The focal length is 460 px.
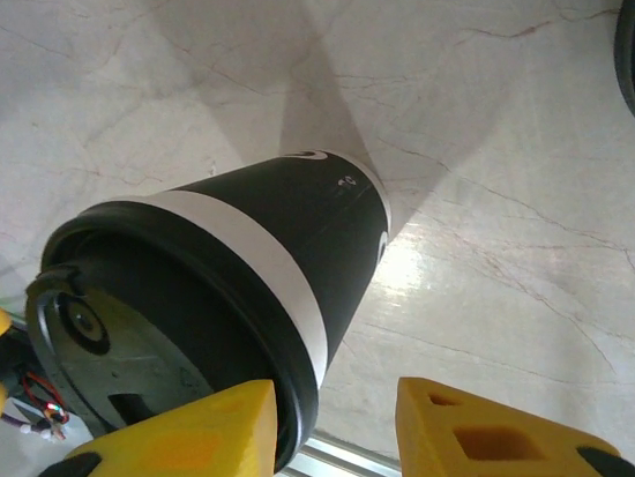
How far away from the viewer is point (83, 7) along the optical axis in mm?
233

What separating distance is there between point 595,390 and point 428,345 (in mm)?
74

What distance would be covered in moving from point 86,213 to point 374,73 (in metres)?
0.122

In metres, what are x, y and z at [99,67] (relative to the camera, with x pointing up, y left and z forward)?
(0.092, 0.117, 0.245)

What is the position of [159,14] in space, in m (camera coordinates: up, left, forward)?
(0.107, 0.075, 0.215)

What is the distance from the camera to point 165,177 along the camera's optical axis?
25.7 centimetres

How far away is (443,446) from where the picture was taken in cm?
6.5

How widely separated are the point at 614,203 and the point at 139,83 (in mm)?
227

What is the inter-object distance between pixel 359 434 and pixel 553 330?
5.37 inches

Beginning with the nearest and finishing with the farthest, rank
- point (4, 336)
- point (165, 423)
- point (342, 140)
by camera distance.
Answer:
point (165, 423)
point (342, 140)
point (4, 336)

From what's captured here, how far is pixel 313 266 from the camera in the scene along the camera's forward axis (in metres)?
0.124

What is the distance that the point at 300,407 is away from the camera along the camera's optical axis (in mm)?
108

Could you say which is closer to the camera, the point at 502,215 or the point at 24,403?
the point at 502,215

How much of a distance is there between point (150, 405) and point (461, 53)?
0.155 meters

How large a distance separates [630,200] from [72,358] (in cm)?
19.0

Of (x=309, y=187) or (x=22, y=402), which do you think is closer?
(x=309, y=187)

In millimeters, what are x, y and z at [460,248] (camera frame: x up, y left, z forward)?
(-5, -63, 198)

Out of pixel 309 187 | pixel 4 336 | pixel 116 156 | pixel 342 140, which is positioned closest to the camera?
pixel 309 187

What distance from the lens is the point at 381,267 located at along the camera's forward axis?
219 mm

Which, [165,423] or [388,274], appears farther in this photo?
[388,274]

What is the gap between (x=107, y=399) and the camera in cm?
12.3

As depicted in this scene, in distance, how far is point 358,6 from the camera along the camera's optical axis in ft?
0.573

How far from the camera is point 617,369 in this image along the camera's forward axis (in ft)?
0.620
